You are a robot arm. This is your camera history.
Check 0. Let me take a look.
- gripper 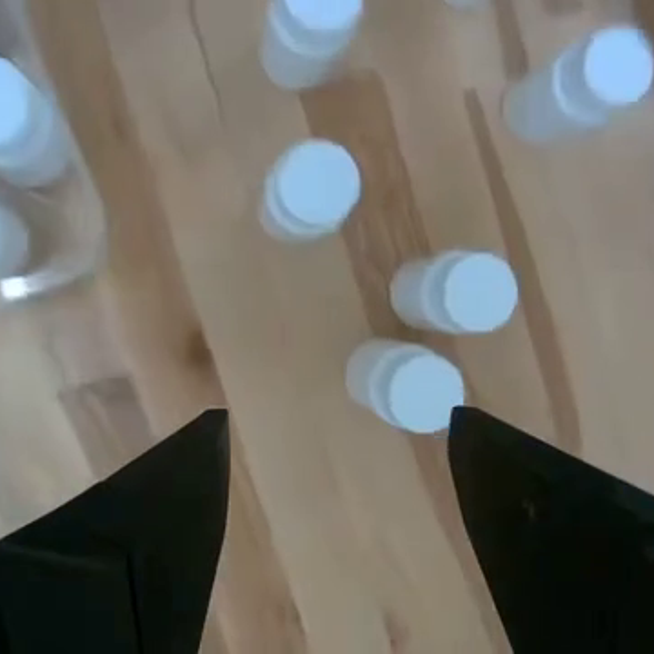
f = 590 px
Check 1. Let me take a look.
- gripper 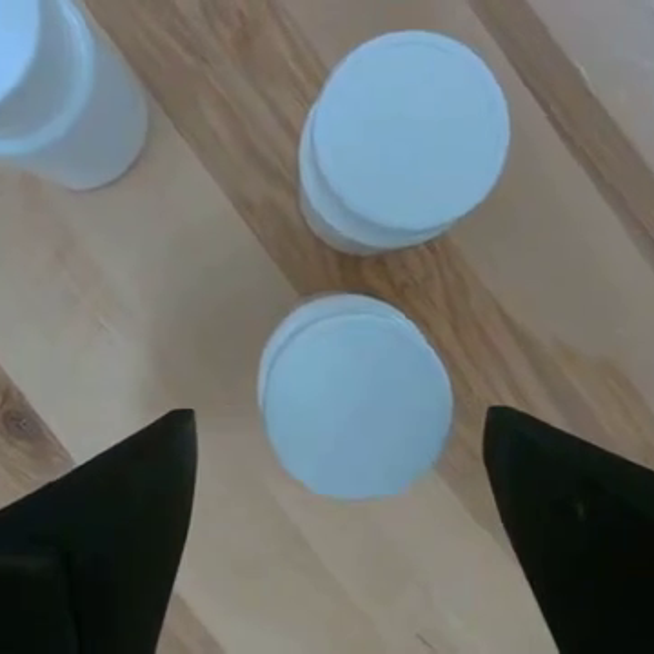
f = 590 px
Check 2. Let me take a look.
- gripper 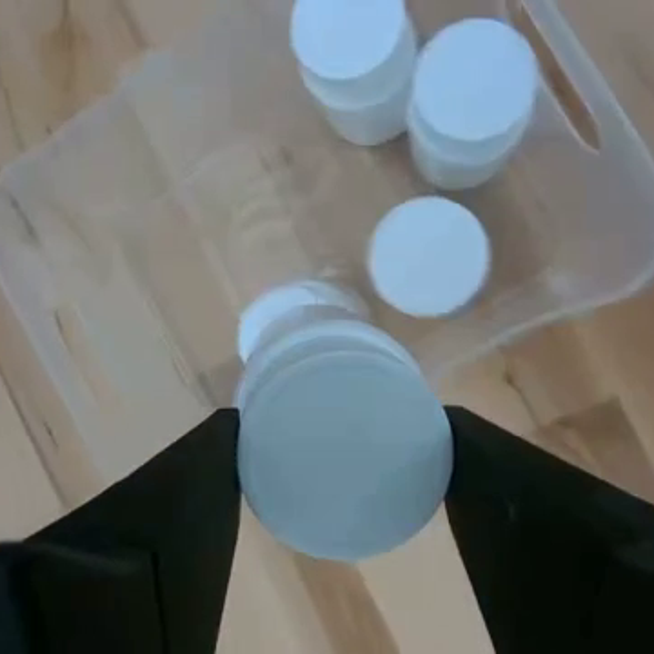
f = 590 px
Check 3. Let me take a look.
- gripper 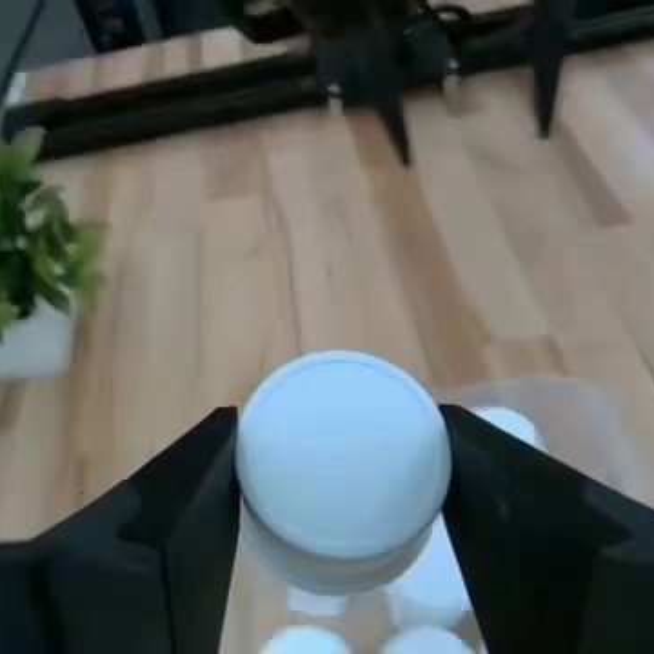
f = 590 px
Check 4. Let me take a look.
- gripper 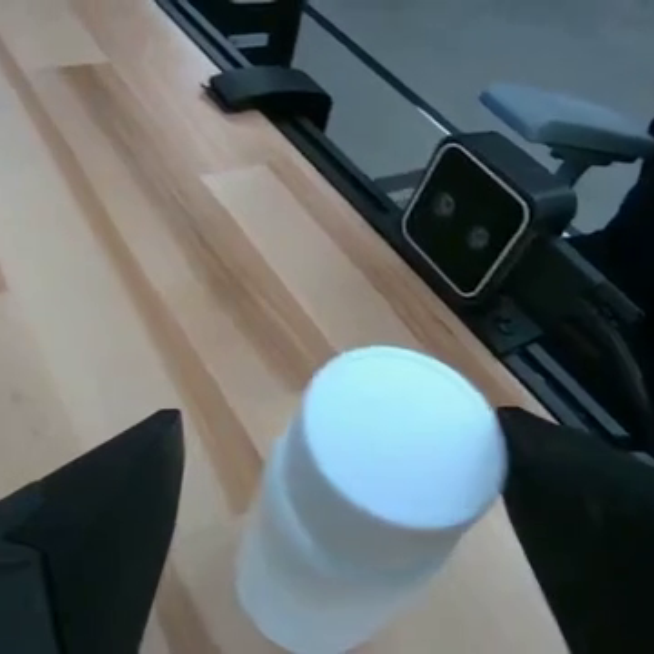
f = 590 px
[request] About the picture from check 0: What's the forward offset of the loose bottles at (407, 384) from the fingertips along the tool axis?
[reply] About 138 millimeters
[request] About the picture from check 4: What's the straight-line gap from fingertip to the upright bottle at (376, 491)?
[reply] About 21 millimeters
